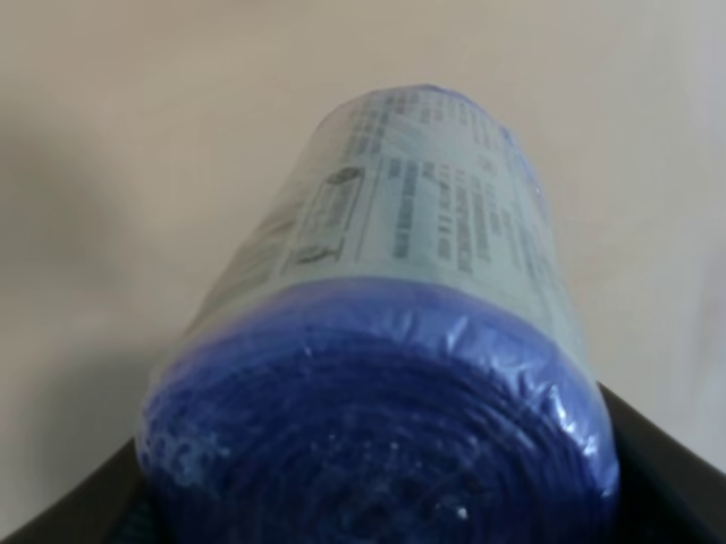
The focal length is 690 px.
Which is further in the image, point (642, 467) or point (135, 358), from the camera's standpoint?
point (135, 358)

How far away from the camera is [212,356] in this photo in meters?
0.074

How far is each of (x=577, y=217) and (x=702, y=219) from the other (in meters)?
0.097

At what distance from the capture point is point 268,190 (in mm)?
283

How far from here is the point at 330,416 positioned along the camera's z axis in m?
0.075

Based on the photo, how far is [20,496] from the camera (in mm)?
244

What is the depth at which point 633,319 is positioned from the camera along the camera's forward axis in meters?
0.380

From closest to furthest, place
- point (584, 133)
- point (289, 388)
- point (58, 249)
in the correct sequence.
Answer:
point (289, 388), point (58, 249), point (584, 133)

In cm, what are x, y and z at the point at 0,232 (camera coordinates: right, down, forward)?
(-12.5, -1.4, 23.9)

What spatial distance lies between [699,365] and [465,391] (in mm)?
380

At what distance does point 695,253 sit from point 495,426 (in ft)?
1.230

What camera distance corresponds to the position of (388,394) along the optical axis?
7.4 cm

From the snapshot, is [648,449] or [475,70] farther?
[475,70]

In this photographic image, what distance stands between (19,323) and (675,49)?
0.363 meters

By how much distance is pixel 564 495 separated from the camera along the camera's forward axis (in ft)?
0.249

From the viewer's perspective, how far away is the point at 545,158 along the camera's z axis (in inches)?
13.84

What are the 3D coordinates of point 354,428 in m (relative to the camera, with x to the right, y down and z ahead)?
(-0.001, 0.017, 0.075)
